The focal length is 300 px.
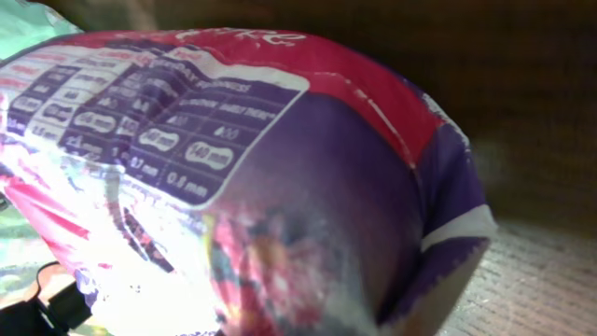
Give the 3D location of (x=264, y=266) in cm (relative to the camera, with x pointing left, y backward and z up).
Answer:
(0.6, -5.6, -1.8)

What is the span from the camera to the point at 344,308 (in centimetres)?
5.5

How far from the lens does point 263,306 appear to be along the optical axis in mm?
57

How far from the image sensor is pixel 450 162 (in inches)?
2.81

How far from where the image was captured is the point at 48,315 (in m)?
0.46

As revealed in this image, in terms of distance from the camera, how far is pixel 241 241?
5.7 centimetres

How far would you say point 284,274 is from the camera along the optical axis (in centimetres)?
5.6

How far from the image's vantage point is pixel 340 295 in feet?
0.18

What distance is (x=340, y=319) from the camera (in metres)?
0.06

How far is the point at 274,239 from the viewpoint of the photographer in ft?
0.19
